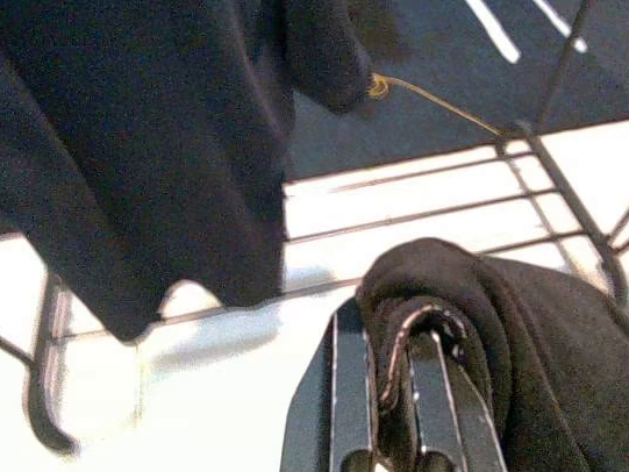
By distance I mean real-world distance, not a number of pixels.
pixel (530, 137) distance from pixel (569, 350): 41.2 inches
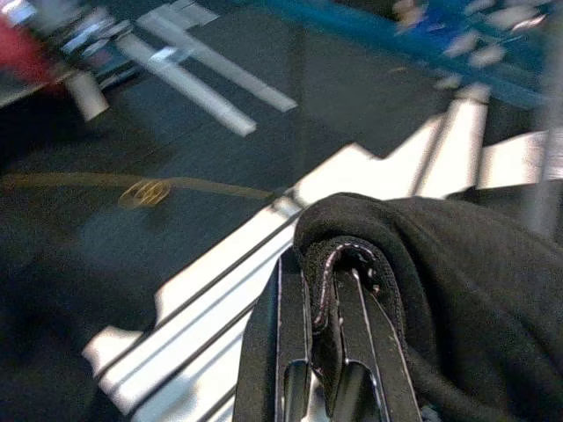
pixel (306, 211) distance from pixel (179, 282): 34.9 inches
